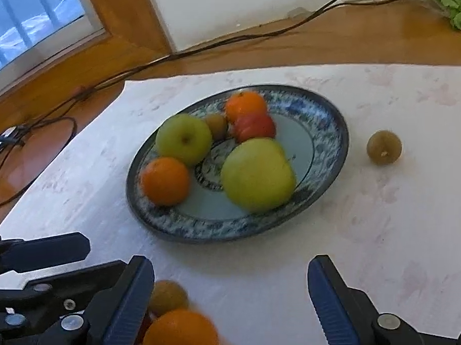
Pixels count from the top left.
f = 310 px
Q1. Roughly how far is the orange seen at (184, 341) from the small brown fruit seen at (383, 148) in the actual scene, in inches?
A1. 6.6 in

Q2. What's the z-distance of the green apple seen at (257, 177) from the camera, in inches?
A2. 6.8 in

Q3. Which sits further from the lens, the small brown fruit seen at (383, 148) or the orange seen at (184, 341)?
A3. the small brown fruit

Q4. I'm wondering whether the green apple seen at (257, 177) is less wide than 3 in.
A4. yes

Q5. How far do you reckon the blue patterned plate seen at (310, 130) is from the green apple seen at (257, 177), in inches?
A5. 3.6 in

